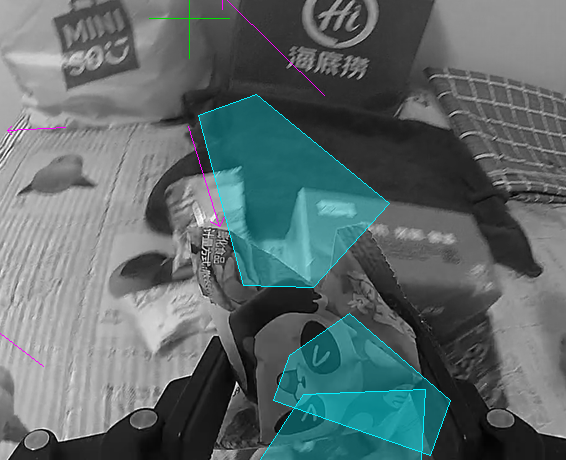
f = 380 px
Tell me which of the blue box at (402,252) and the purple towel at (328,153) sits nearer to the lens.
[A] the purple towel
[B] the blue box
[B]
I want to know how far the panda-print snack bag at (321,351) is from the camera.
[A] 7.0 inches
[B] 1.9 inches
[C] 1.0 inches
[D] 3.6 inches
[D]
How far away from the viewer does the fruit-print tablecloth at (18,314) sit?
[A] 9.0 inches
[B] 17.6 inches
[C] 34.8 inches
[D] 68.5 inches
[A]
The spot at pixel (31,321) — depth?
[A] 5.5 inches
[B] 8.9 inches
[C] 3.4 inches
[B]
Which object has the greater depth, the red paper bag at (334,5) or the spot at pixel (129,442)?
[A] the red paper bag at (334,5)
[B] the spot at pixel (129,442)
[A]
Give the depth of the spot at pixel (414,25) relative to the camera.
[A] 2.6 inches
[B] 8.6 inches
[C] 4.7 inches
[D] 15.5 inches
[D]
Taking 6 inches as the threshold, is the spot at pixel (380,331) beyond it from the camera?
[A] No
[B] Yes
[A]
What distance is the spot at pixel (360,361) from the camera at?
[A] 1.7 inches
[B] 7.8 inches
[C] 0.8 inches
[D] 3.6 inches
[D]
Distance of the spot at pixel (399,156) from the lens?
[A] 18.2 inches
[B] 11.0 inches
[A]
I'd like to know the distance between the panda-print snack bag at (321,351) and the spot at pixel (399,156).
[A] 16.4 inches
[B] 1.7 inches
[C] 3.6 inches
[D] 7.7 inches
[A]
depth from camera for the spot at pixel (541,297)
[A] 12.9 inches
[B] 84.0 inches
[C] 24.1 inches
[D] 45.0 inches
[A]
